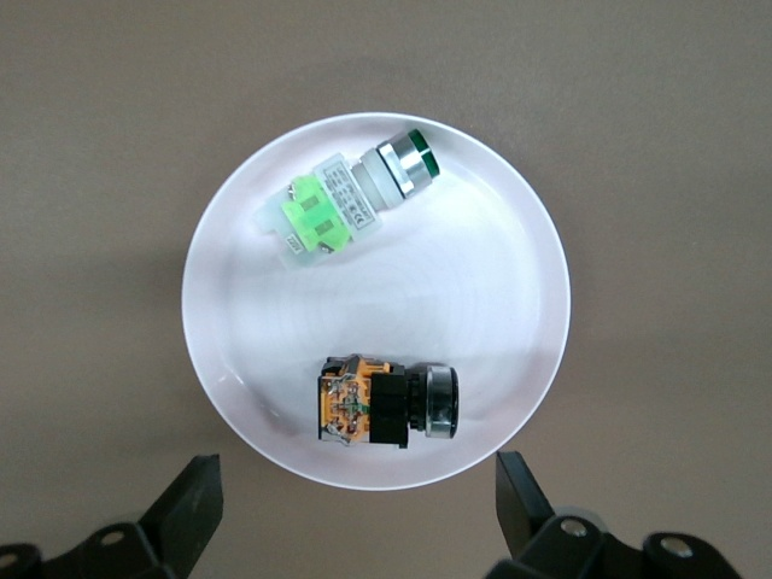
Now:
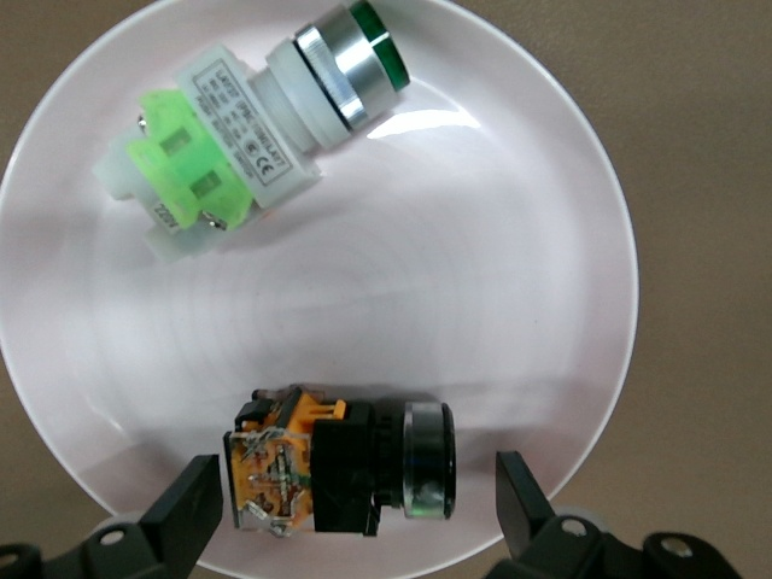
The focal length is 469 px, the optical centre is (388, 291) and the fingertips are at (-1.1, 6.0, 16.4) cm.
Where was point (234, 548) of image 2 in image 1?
[310, 456]
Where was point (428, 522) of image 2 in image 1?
[440, 440]
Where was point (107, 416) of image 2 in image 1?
[232, 371]
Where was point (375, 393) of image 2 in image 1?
[407, 361]
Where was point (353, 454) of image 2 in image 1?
[396, 393]
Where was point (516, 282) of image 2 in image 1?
[499, 292]
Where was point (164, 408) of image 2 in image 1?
[267, 367]
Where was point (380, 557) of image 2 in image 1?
[405, 466]
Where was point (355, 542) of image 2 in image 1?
[391, 452]
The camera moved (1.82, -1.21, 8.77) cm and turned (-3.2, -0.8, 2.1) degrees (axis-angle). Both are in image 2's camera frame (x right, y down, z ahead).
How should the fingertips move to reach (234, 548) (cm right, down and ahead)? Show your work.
Match in image 1: (310, 456)
Lens distortion: small
Without the rotation = (310, 456) rotated by (3.2, 0.8, -2.1) degrees = (324, 429)
Shift in y = 429 − 548 = -119 px
Pixels from centre = 429 − 291 = 138 px
Depth = (focal length × move down − pixels from centre × move ahead) ÷ shift = (469 × (-1.21) − 138 × 8.77) ÷ (-119) = (-567.49 − 1210.26) ÷ (-119) = -1777.75 ÷ (-119) = 14.9 cm
Right of the camera = (x − centre x) × depth ÷ focal length = (234 − 388) × 14.9 ÷ 469 = -4.9 cm
Down from the camera = (y − centre y) × depth ÷ focal length = (548 − 291) × 14.9 ÷ 469 = 8.2 cm
Offset = (right, down, depth) − fingertips = (-4.9, 8.2, 14.9) − (-1.1, 6.0, 16.4) = (-3.8, 2.2, -1.5) cm
Would closing now pinch that exact spot? no
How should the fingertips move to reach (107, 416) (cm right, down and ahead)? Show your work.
Match in image 1: (232, 371)
Lens distortion: small
Without the rotation = (232, 371) rotated by (3.2, 0.8, -2.1) degrees = (243, 349)
Shift in x = 243 − 107 = 136 px
Pixels from centre = 243 − 388 = -145 px
Depth = (focal length × move right − pixels from centre × move ahead) ÷ shift = (469 × 1.82 − (-145) × 8.77) ÷ 136 = (853.58 − (-1271.65)) ÷ 136 = 2125.23 ÷ 136 = 15.6 cm
Right of the camera ≈ -9.5 cm
Down from the camera ≈ 4.2 cm
Offset = (right, down, depth) − fingertips = (-9.5, 4.2, 15.6) − (-1.1, 6.0, 16.4) = (-8.4, -1.8, -0.8) cm
Would closing now pinch that exact spot? no
